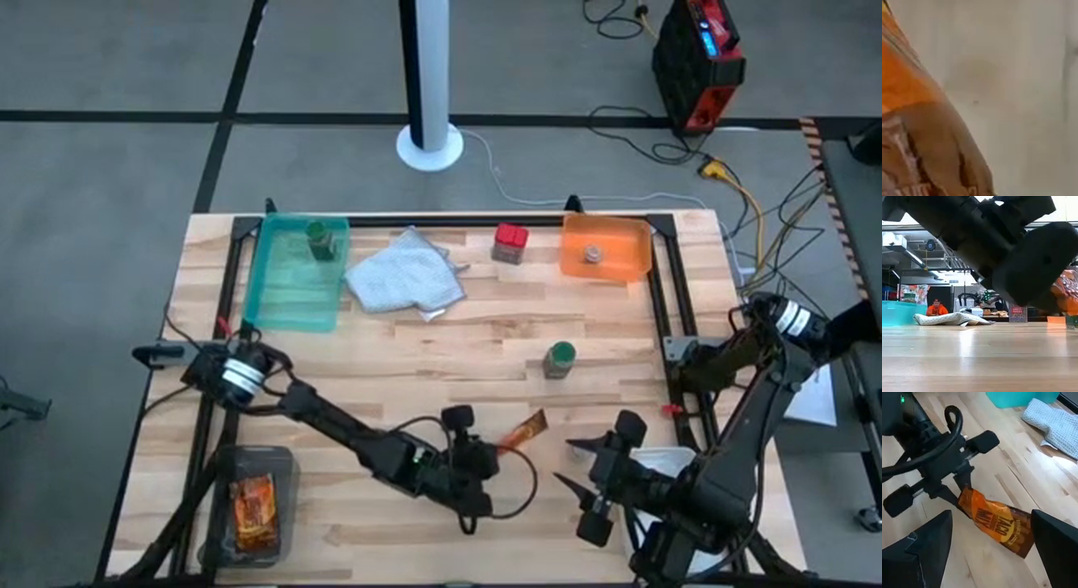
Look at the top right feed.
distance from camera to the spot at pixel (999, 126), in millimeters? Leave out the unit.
160

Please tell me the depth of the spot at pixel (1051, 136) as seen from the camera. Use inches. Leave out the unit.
6.1

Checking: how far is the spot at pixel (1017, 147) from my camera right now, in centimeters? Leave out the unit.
15.5

